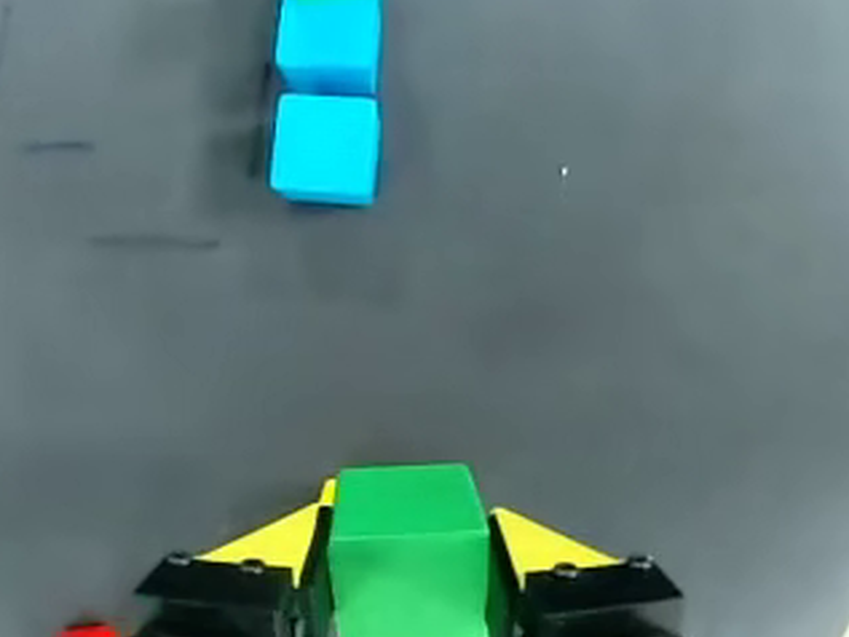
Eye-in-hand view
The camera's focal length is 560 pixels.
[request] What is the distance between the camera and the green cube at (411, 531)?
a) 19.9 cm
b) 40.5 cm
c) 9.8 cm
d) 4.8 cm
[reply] c)
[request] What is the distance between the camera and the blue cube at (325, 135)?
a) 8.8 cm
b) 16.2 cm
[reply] b)
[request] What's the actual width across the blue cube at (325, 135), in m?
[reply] 0.031 m.
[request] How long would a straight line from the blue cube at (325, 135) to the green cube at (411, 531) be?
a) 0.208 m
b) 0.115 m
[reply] b)
